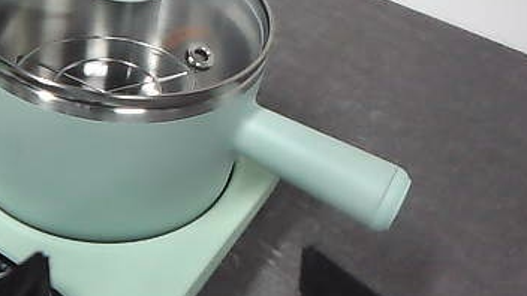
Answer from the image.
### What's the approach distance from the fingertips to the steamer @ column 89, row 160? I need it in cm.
To be level with the steamer @ column 89, row 160, the gripper must still advance 16.3 centimeters.

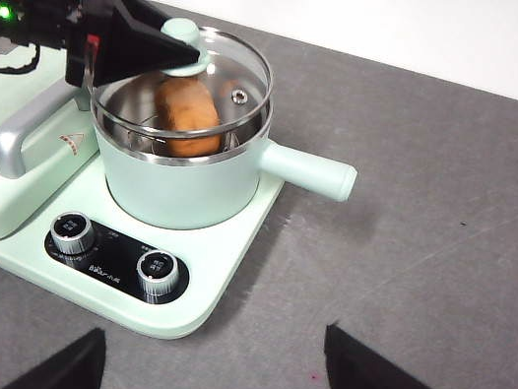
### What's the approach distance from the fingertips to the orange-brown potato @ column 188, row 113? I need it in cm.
To be level with the orange-brown potato @ column 188, row 113, the gripper must still advance 26.9 centimeters.

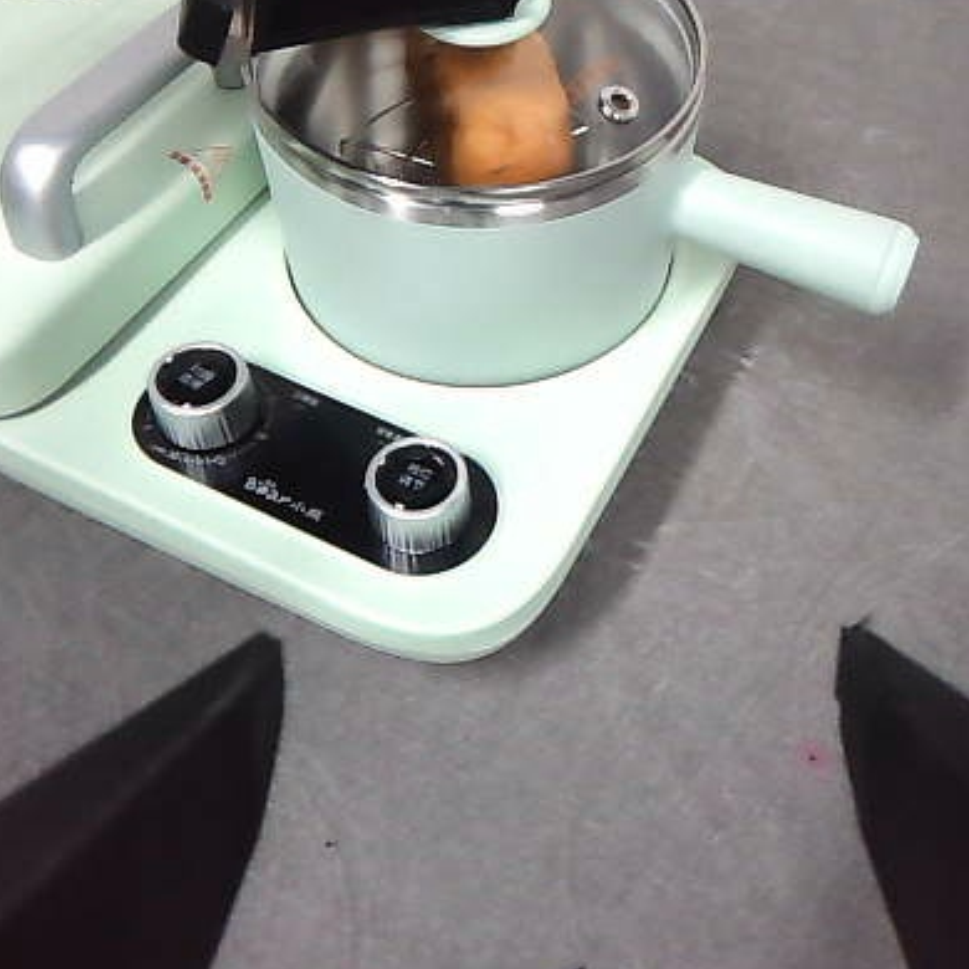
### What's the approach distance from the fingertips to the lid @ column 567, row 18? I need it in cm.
To be level with the lid @ column 567, row 18, the gripper must still advance 32.1 centimeters.

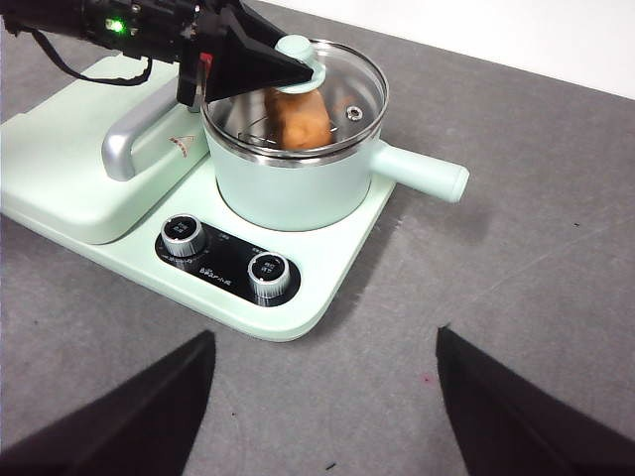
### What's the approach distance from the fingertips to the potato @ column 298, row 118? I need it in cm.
To be level with the potato @ column 298, row 118, the gripper must still advance 28.1 centimeters.

